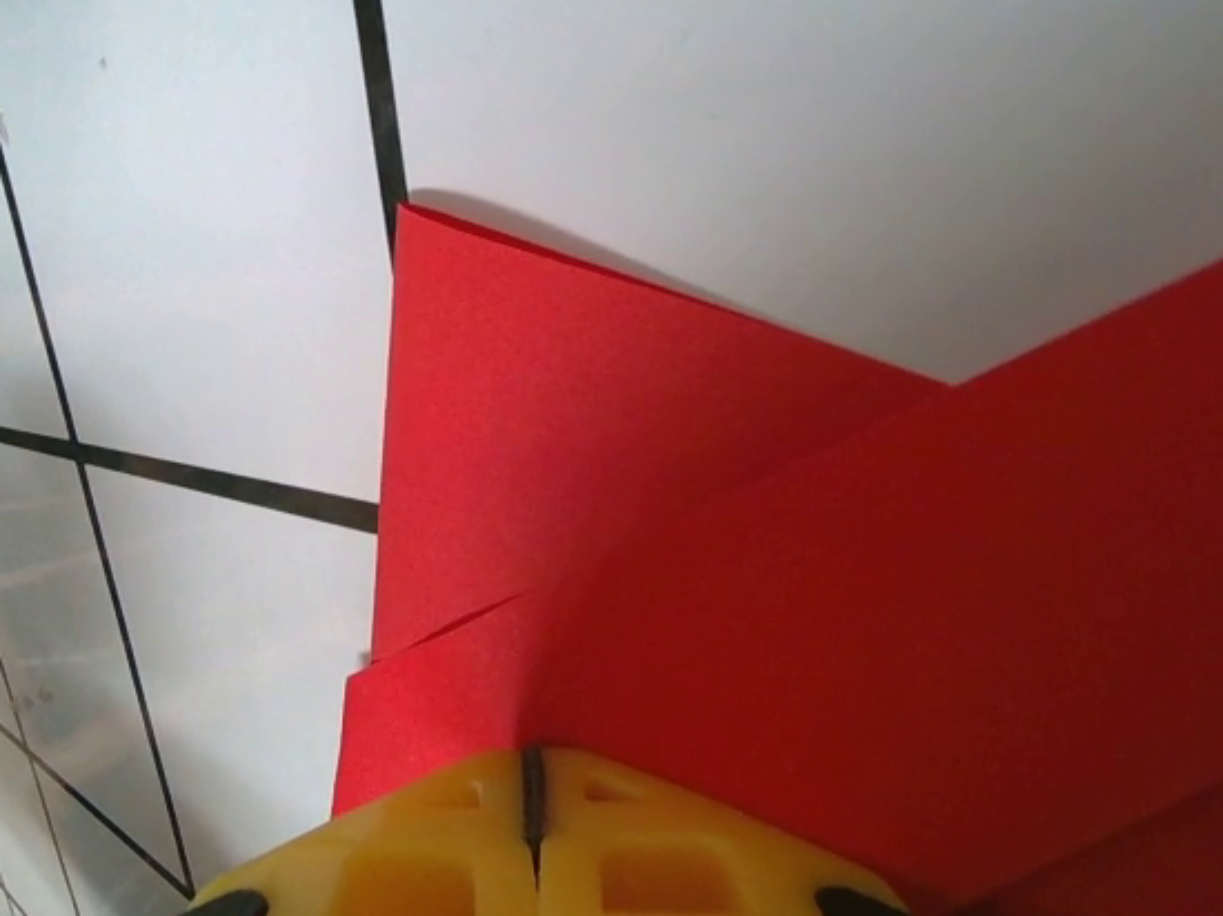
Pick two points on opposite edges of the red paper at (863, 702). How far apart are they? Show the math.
Physical span ≈ 3.5 cm
Endpoints: (761, 481), (957, 905)
Span in pixels = √((957 − 761)² + (905 − 481)²) = 467 px
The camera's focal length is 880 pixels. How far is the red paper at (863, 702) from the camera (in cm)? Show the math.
Depth = focal length × physical span / span in pixels = 880 × 3.5 / 467 = 6.6 cm
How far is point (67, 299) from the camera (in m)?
0.145
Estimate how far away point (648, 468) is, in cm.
7.4
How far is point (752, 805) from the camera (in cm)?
7.4
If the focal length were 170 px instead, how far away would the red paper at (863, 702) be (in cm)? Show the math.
Depth = focal length × physical span / span in pixels = 170 × 3.5 / 467 = 1.3 cm
